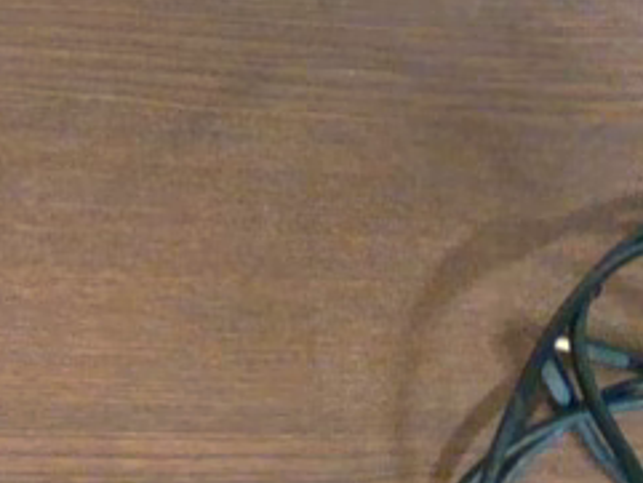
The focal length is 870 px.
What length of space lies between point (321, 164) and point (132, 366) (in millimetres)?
118

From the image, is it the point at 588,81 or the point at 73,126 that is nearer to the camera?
the point at 73,126

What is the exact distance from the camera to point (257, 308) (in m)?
0.359

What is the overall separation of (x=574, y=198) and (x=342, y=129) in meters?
0.100

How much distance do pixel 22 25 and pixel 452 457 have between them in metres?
0.260

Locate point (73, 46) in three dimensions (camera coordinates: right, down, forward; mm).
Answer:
(-110, -86, 380)

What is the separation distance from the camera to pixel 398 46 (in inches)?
15.88

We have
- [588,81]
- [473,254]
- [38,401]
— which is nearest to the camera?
[38,401]

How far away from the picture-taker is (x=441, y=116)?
1.301 ft

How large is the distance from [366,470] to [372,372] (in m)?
0.040

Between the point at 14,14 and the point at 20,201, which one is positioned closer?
the point at 20,201

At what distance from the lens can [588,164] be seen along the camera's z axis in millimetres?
400

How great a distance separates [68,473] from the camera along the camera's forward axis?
32.6 cm

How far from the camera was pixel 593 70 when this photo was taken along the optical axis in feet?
1.358

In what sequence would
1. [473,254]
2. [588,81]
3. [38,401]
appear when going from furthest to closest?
[588,81]
[473,254]
[38,401]

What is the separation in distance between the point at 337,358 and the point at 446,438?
5.3 cm

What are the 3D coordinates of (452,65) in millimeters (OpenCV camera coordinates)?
(53, -75, 405)

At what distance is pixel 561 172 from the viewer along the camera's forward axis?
1.303 ft

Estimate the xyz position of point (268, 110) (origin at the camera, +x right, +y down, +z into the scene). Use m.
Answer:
(-0.025, -0.056, 0.385)

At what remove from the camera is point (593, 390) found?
0.352 m

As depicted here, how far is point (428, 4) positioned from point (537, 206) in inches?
4.01

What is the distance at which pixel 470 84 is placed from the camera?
0.403 m

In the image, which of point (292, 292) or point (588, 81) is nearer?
point (292, 292)
